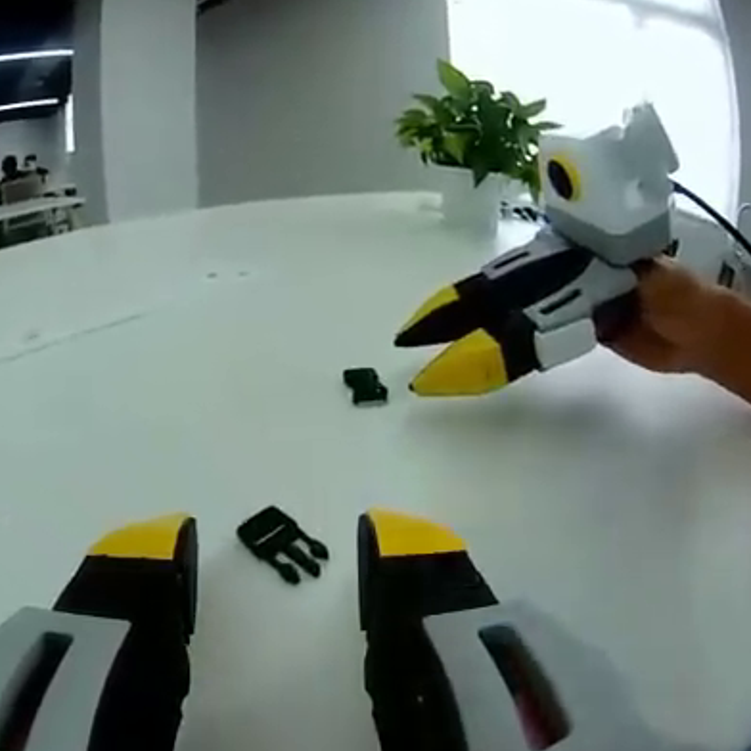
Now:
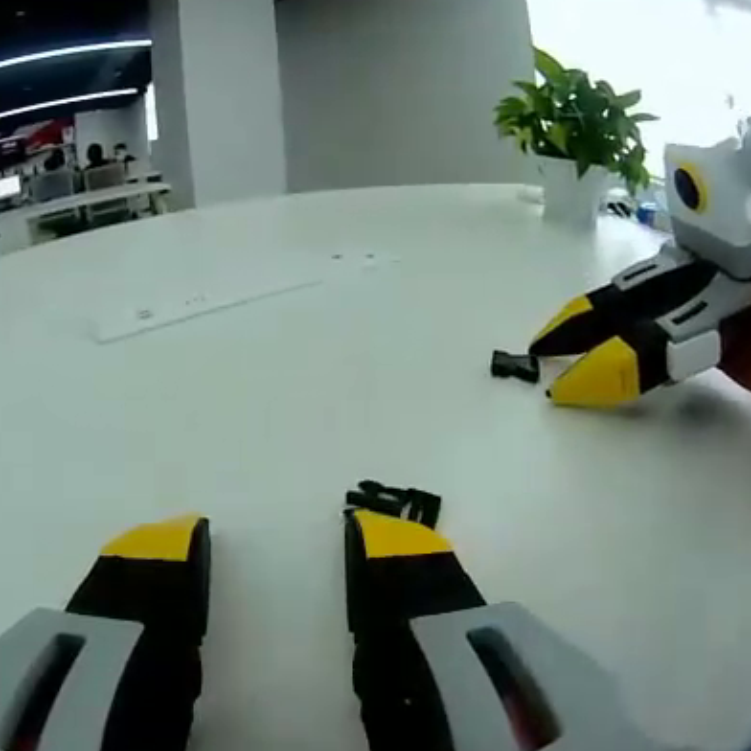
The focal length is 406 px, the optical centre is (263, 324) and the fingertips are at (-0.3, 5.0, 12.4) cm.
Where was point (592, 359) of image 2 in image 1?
[455, 351]
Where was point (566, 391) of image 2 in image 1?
[429, 384]
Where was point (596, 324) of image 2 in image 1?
[466, 314]
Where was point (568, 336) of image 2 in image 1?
[434, 326]
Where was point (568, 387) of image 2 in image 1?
[431, 380]
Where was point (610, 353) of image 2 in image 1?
[472, 345]
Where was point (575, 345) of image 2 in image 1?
[444, 334]
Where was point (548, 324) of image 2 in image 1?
[414, 316]
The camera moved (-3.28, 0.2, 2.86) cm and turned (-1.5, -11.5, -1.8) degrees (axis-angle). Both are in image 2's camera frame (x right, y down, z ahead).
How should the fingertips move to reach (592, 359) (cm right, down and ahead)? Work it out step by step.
In image 1: (455, 351)
Lens distortion: too large to triangulate
Depth by eye ~ 14.0 cm
Right of the camera ~ 15.2 cm
Down from the camera ~ 1.6 cm
From the fingertips = (right, down, depth) - fingertips = (15.2, 1.6, 14.0) - (-0.3, 5.0, 12.4) = (15.5, -3.4, 1.6) cm
Between the fingers? no
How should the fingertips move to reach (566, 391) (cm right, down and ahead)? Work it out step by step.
In image 1: (429, 384)
Lens distortion: too large to triangulate
Depth by eye ~ 15.0 cm
Right of the camera ~ 14.3 cm
Down from the camera ~ 3.2 cm
From the fingertips = (right, down, depth) - fingertips = (14.3, 3.2, 15.0) - (-0.3, 5.0, 12.4) = (14.6, -1.8, 2.6) cm
Between the fingers? no
